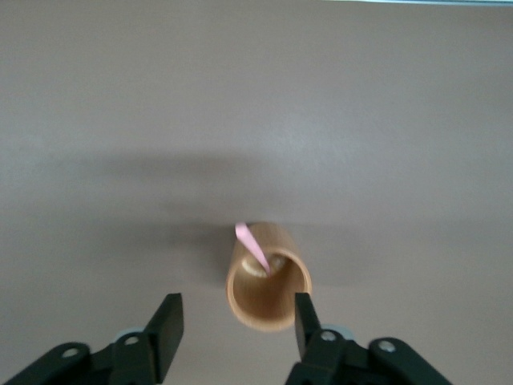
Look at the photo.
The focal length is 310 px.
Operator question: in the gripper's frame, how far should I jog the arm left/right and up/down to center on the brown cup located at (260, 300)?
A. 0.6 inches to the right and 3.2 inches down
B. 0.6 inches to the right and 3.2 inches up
A
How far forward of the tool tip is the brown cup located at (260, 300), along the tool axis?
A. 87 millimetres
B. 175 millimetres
B
